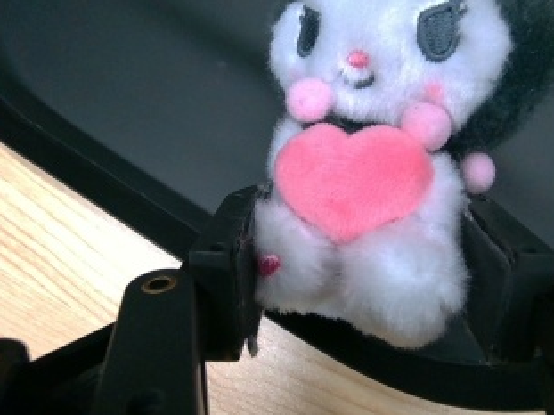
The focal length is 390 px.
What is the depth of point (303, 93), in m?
0.08
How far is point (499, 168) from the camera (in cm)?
13.0
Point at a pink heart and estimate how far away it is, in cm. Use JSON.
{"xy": [366, 168], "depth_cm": 7.6}
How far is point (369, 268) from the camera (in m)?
0.07
